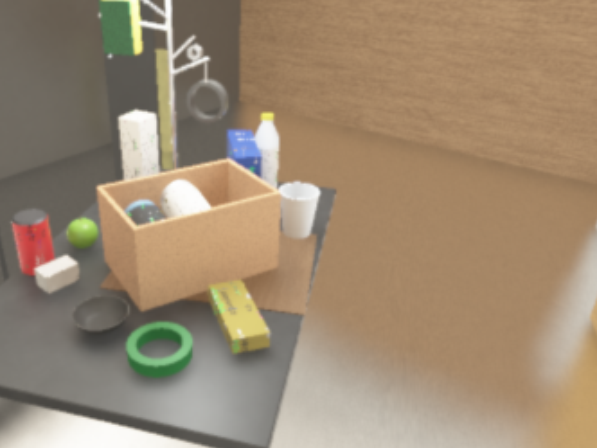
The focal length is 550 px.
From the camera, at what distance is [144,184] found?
1085mm

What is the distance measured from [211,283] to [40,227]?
1.142ft

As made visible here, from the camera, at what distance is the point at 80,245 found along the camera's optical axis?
3.702 feet

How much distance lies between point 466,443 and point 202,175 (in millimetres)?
1388

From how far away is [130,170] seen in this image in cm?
143.9

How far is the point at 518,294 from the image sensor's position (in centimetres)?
278.4

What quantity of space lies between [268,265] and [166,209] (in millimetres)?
236

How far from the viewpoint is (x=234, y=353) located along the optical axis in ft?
2.940

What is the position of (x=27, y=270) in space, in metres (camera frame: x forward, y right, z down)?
(1.036, -0.540, 0.094)

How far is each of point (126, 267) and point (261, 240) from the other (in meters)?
0.265

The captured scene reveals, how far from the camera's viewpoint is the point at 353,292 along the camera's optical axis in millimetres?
2690

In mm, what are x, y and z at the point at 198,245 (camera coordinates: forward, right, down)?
(989, -185, 39)

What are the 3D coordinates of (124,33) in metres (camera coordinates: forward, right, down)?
(1.022, -0.338, -0.369)

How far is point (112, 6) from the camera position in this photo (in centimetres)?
100.3

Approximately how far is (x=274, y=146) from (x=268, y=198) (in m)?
0.402

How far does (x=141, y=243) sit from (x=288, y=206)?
389 mm

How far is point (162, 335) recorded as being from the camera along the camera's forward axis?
913 millimetres

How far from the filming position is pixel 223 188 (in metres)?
1.210
